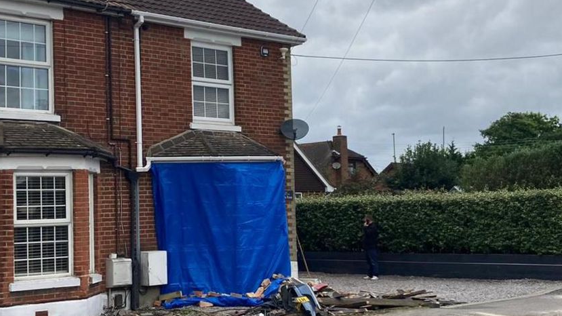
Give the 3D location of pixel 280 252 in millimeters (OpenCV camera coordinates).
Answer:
(-15, 1991, 16554)

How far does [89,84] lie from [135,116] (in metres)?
1.10

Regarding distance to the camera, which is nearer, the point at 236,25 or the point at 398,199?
the point at 236,25

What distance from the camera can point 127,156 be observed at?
15.2m

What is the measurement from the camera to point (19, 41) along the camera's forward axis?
14.3 metres

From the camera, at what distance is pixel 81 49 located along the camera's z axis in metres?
14.8

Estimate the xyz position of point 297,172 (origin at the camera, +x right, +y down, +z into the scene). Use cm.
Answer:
(112, 101, 5433)

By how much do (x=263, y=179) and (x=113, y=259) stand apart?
11.6ft

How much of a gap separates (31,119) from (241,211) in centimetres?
443

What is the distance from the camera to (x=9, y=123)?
45.1 ft

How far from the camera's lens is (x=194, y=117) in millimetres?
16429

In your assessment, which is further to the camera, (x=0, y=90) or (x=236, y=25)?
(x=236, y=25)

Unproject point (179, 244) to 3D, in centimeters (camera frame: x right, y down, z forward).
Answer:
(-196, 168, 1530)

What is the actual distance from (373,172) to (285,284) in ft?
172

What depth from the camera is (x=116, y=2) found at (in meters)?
15.3

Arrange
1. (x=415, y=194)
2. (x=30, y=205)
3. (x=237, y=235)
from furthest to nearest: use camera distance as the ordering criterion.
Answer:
(x=415, y=194) > (x=237, y=235) > (x=30, y=205)

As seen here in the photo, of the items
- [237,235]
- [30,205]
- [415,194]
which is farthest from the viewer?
[415,194]

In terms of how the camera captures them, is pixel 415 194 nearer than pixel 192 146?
No

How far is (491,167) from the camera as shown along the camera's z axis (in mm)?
24790

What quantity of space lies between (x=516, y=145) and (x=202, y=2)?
5859 centimetres

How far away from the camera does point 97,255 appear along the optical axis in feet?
47.5

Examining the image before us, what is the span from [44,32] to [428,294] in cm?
885

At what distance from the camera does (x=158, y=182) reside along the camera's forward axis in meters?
15.3
